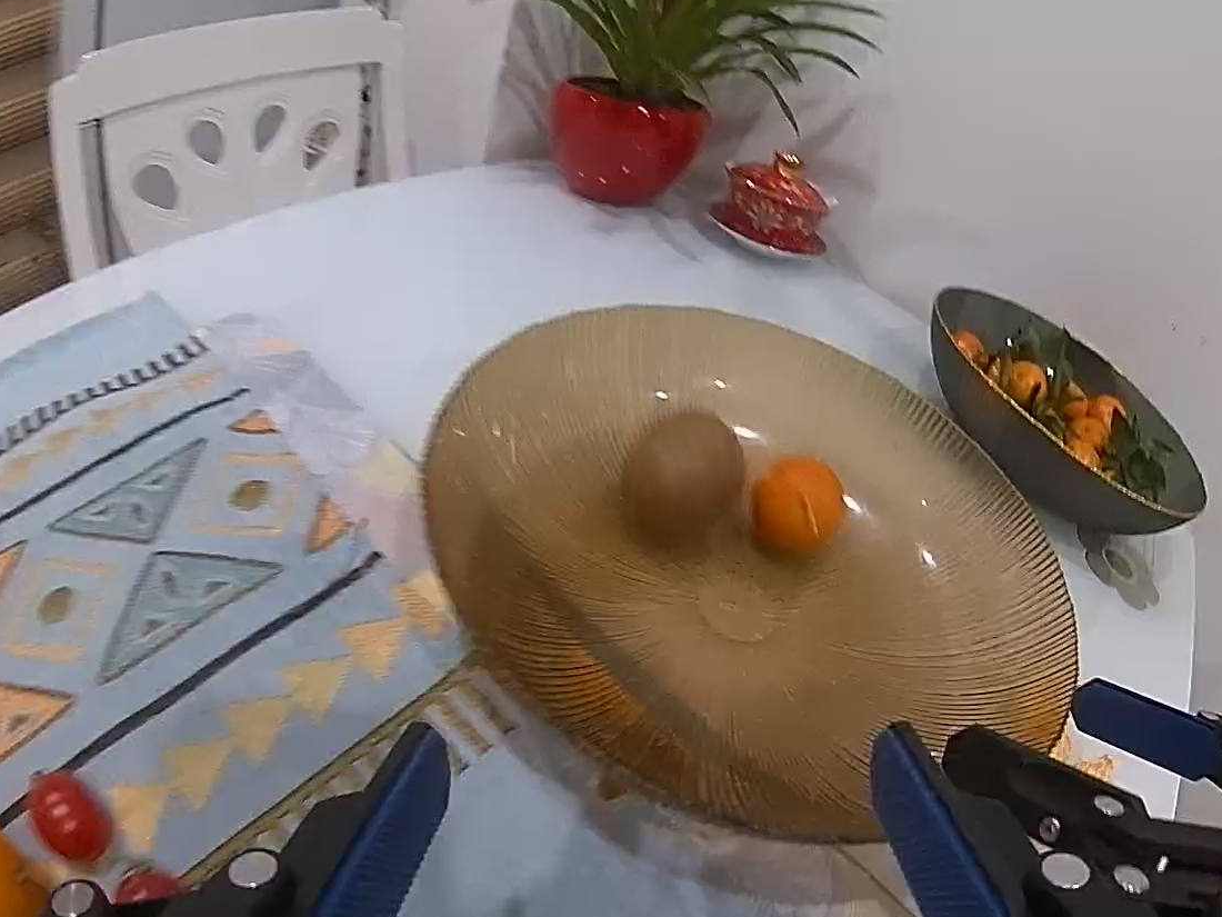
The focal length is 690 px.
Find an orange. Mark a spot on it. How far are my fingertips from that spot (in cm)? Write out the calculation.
Where the fingertips would meet: pixel (656, 737), depth ≈ 13.1 cm
Orange: pixel (798, 501), depth ≈ 31.4 cm
Forward = object depth - fingertip depth = 31.4 - 13.1 = 18.3 cm
Right of the fingertips ≈ 6.5 cm
Down from the fingertips ≈ -6.1 cm
Total distance = √(forward² + right² + down²) = √(18.3² + 6.5² + (-6.1)²) = 20.4 cm
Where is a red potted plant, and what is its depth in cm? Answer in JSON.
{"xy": [629, 140], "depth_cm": 53.8}
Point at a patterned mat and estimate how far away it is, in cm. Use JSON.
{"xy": [101, 535], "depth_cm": 22.0}
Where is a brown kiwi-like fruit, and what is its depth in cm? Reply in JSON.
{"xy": [684, 479], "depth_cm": 30.0}
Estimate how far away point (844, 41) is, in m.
0.515
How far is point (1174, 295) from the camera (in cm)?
45.3
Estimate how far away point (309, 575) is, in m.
0.244
